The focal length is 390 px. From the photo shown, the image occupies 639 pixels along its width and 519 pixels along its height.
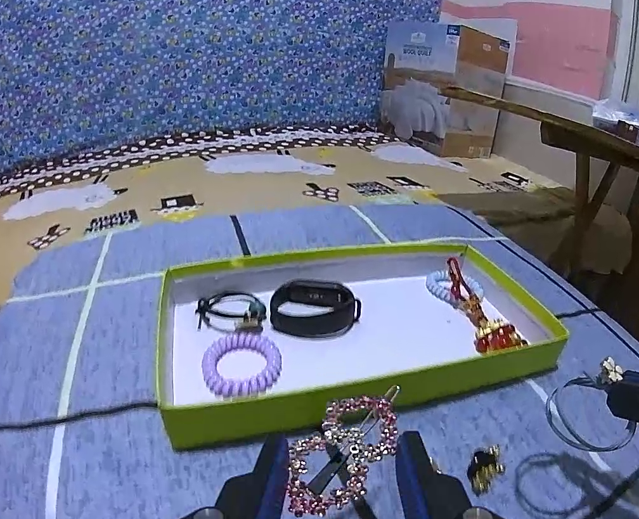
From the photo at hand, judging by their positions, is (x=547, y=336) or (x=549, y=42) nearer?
(x=547, y=336)

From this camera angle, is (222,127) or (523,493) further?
(222,127)

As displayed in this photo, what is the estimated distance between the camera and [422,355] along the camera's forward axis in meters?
0.26

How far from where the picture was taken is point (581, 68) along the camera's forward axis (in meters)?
1.08

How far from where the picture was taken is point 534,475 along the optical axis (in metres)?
0.17

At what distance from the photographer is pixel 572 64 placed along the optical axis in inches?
43.65

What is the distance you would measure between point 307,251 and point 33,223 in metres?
0.70

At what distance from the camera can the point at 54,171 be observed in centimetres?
104.0

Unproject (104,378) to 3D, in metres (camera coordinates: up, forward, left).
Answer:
(-0.072, 0.225, 0.146)

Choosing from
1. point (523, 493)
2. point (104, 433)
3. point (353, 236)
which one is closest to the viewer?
point (523, 493)

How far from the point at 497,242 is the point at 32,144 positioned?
1443 millimetres

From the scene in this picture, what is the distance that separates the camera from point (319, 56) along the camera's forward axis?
1410 millimetres

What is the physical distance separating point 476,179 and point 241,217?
85.4cm

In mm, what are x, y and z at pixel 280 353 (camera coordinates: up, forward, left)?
(-61, 248, 26)

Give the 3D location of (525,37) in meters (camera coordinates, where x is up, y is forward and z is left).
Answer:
(0.975, 1.261, -0.805)

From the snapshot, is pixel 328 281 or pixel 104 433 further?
pixel 328 281

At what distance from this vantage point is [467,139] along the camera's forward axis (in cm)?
136.3

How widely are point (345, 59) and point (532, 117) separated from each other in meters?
1.12

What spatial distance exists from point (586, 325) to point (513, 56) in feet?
4.88

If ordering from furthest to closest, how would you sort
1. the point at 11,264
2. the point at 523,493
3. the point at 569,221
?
the point at 569,221, the point at 11,264, the point at 523,493

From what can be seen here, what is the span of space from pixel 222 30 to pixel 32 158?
80.1cm

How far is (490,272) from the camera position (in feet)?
1.10

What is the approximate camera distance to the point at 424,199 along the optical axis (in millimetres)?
832
